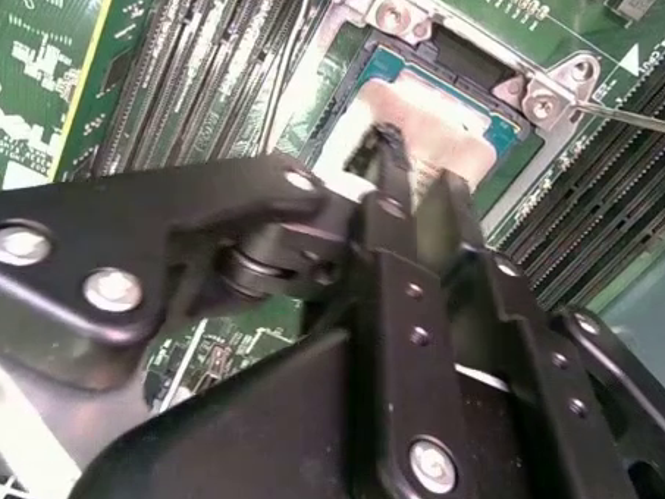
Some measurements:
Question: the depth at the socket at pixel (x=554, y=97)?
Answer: The depth is 14.8 centimetres.

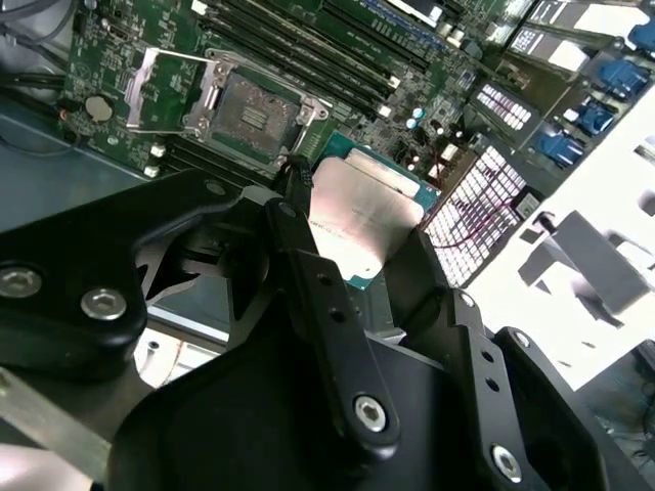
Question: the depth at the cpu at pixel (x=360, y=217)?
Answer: The depth is 15.4 centimetres.

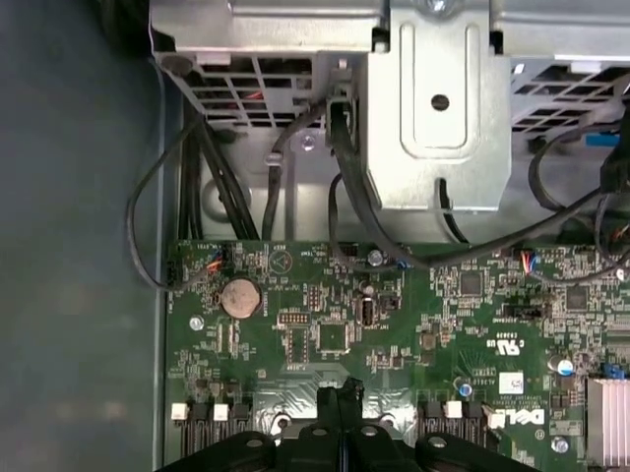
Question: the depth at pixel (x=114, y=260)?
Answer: The depth is 15.6 centimetres.

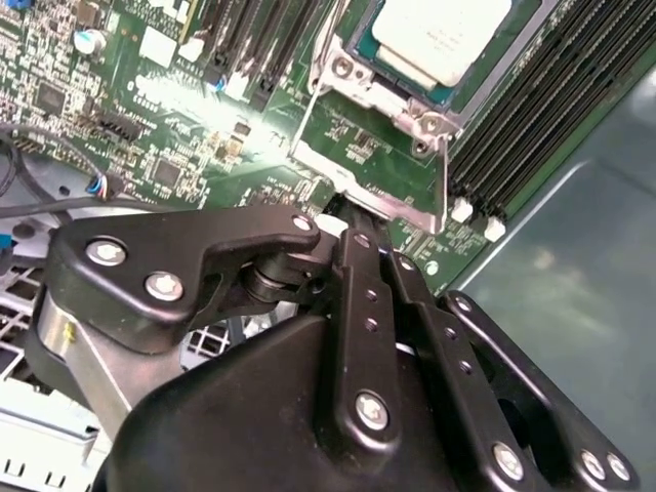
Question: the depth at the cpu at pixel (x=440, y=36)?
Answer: The depth is 16.0 centimetres.

